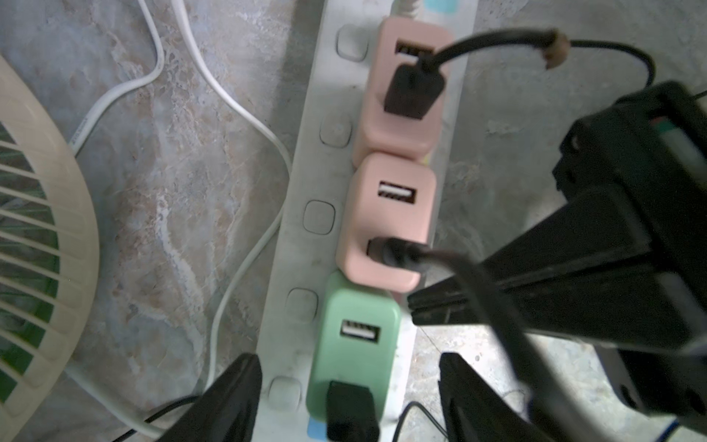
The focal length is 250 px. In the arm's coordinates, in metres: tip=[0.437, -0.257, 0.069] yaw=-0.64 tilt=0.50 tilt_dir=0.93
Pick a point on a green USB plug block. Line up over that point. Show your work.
Green USB plug block: at (354, 353)
Where the gripper would land: (349, 364)
Error right in the picture ≈ 0.002 m
Error up in the picture ≈ 0.011 m
Picture right, in the arm's axes = (cos(yaw), sin(yaw)) = (cos(-0.64), sin(-0.64)) = (0.802, -0.597)
Picture up, in the arm's axes = (-sin(yaw), cos(yaw)) = (0.597, 0.802)
Move = error right × picture right + error up × picture up = 0.002 × (0.802, -0.597) + 0.011 × (0.597, 0.802) = (0.008, 0.008) m
New position = tip + move = (0.437, -0.257) + (0.008, 0.008) = (0.445, -0.249) m
Length of the move = √(0.008² + 0.008²) = 0.011 m
Lined up before the move (within 0.02 m)? 0.011 < 0.02, so yes
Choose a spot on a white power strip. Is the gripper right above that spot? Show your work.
White power strip: at (322, 168)
Where the gripper would land: (349, 364)
Error right in the picture ≈ -0.013 m
Error up in the picture ≈ 0.078 m
Picture right, in the arm's axes = (cos(yaw), sin(yaw)) = (cos(-0.64), sin(-0.64)) = (0.802, -0.597)
Picture up, in the arm's axes = (-sin(yaw), cos(yaw)) = (0.597, 0.802)
Move = error right × picture right + error up × picture up = -0.013 × (0.802, -0.597) + 0.078 × (0.597, 0.802) = (0.036, 0.070) m
New position = tip + move = (0.437, -0.257) + (0.036, 0.070) = (0.473, -0.187) m
Length of the move = √(0.036² + 0.070²) = 0.079 m
Lined up (within 0.02 m)? 0.079 ≥ 0.02, so no
